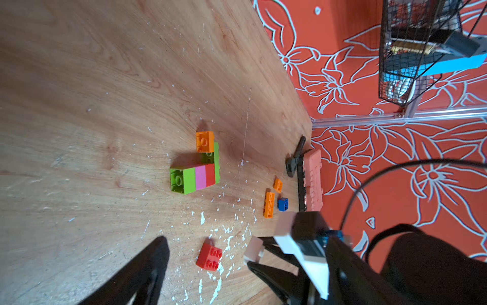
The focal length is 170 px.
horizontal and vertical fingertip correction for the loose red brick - Left: 5.9 centimetres, down: 18.9 centimetres
